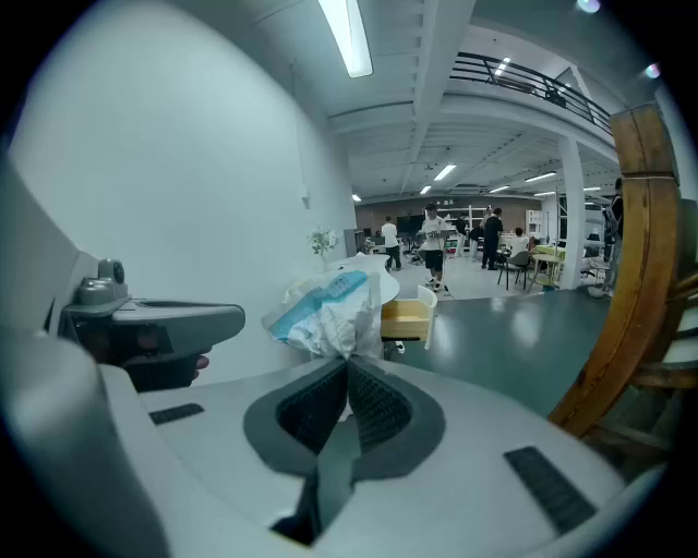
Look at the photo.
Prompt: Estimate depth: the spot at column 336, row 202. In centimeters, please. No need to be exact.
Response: 190 cm

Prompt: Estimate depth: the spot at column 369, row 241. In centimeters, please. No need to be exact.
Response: 296 cm

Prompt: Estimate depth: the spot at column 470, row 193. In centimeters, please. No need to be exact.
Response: 437 cm

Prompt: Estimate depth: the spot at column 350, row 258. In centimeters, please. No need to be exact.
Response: 157 cm

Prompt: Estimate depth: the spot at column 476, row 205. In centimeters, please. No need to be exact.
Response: 444 cm

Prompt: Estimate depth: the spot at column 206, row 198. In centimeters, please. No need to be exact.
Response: 43 cm

